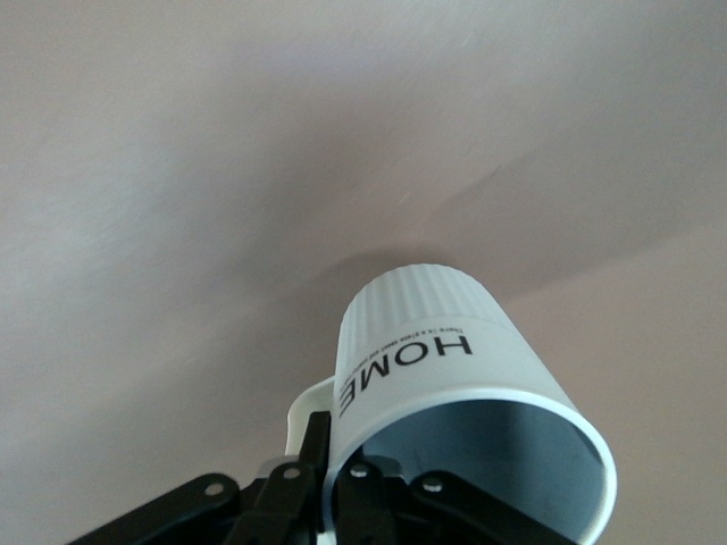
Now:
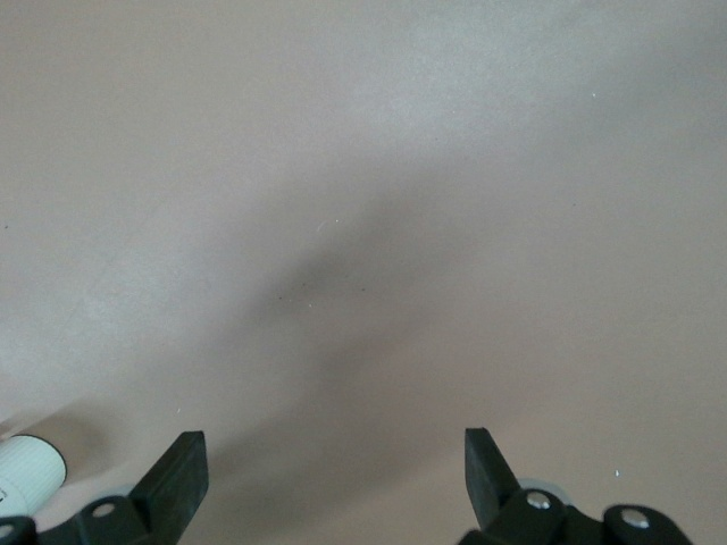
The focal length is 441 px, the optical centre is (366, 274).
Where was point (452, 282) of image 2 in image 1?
[653, 163]
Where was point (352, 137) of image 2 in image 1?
out of view
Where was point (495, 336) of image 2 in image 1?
[699, 256]
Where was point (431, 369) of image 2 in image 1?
[582, 306]
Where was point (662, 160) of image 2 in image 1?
out of view
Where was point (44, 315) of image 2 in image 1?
out of view
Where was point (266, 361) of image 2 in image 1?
[322, 295]
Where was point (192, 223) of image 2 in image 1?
[191, 47]
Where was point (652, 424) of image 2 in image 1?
out of view
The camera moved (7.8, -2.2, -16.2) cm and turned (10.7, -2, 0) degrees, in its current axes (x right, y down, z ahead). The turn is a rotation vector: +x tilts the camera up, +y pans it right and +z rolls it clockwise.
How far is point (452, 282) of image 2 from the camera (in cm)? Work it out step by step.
In image 1: (653, 163)
Lens distortion: small
Without the rotation = (653, 163) rotated by (-10.7, 2, 0) degrees = (667, 246)
Disparity in x = 667 − 452 = 215 px
Pixels from centre = 667 − 366 = 301 px
Depth = (focal length × move right − pixels from centre × move ahead) ÷ disparity = (441 × 7.8 − 301 × (-16.2)) ÷ 215 = (3439.8 − (-4876.2)) ÷ 215 = 8316 ÷ 215 = 38.7 cm
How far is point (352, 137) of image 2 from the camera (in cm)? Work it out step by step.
In image 1: out of view, so can't triangulate
Estimated depth ≈ 35.5 cm
